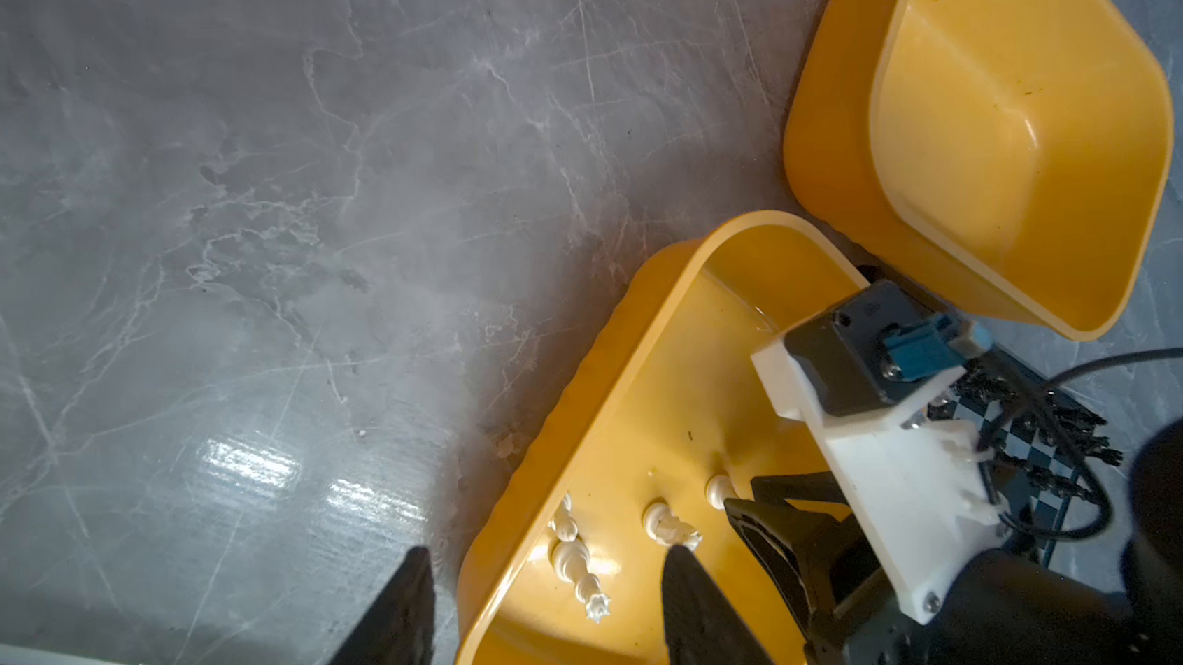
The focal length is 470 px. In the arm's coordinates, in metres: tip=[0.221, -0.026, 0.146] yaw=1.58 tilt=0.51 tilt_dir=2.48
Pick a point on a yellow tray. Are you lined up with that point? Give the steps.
Yellow tray: pixel (662, 417)
Going straight down, the gripper lands at: (450, 400)
Offset right in the image ≈ 0.114 m
Offset up in the image ≈ -0.018 m
Image right, in the arm's axes = (cos(yaw), sin(yaw)) = (cos(1.58), sin(1.58)) = (-0.009, 1.000)
Image up, in the arm's axes = (-sin(yaw), cos(yaw)) = (-1.000, -0.009)
Move = offset right × image right + offset up × image up = 0.114 × (-0.009, 1.000) + (-0.018) × (-1.000, -0.009) = (0.017, 0.114) m
Goal = tip + move = (0.221, -0.026) + (0.017, 0.114) = (0.238, 0.088) m
Length of the move = √(0.017² + 0.114²) = 0.115 m
Lined up (within 0.02 m)? 0.115 ≥ 0.02, so no
